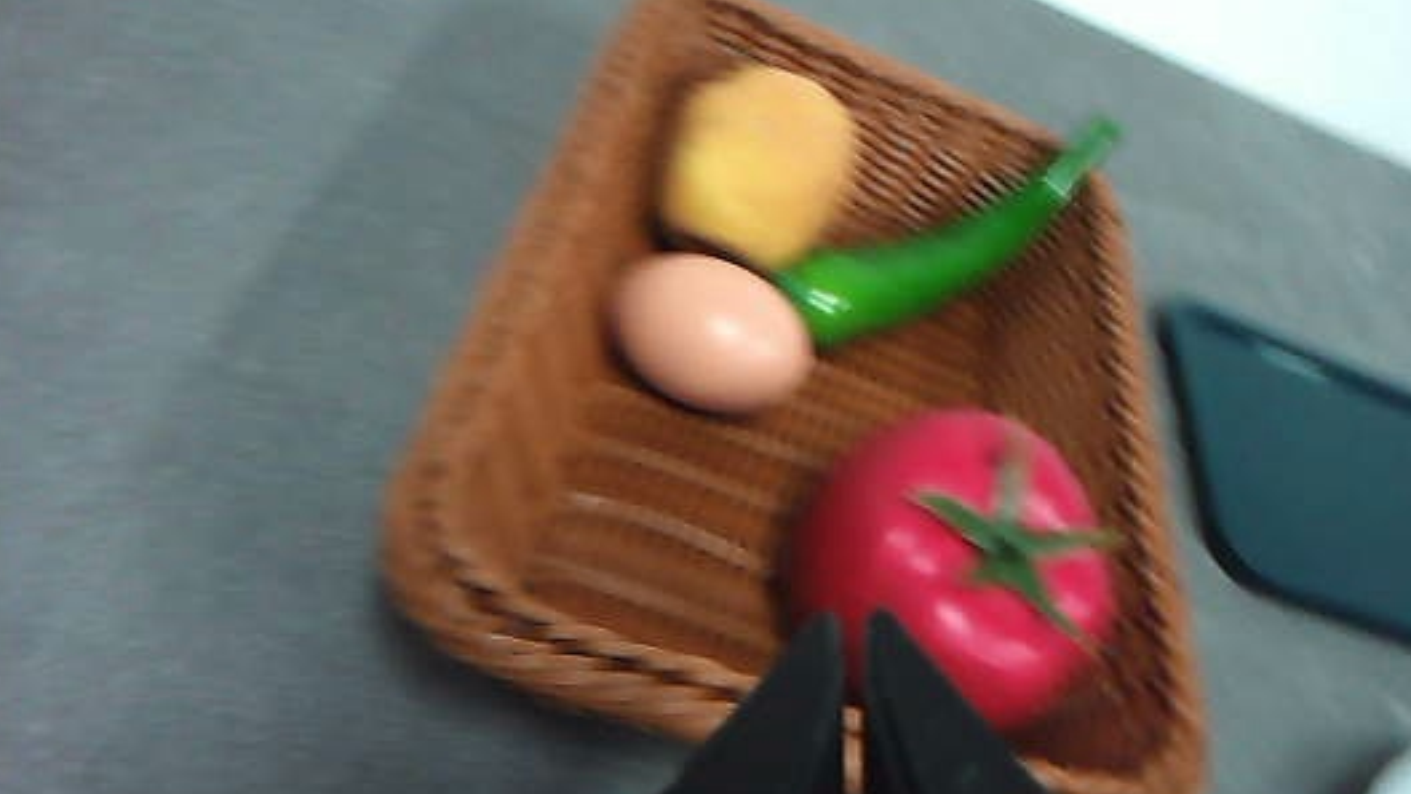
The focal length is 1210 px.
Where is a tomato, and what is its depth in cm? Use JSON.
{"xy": [958, 565], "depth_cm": 28.4}
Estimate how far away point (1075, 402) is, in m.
0.39
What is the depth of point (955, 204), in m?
0.48
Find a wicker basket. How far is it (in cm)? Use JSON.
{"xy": [514, 493], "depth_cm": 29.8}
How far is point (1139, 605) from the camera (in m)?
0.32
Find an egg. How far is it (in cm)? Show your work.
Position in the image: (709, 327)
Edge pixels: (613, 294), (805, 376)
Span in the image = √((805 - 613)² + (376 - 294)²) = 209 px
True span ≈ 6.0 cm
Distance from the camera = focal length · true span / span in the image = 1210 · 6.0 / 209 = 34.7 cm
